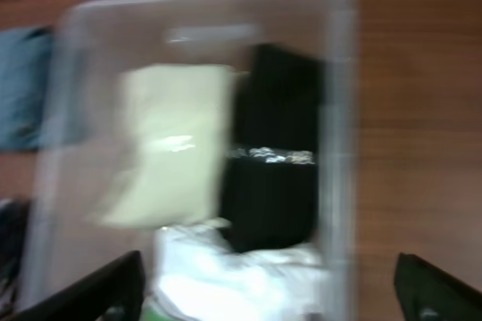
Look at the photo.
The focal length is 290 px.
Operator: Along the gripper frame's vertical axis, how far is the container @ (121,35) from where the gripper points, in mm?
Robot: 65 mm up
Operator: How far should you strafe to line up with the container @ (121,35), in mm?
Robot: 165 mm left
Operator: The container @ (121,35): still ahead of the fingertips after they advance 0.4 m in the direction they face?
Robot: nope
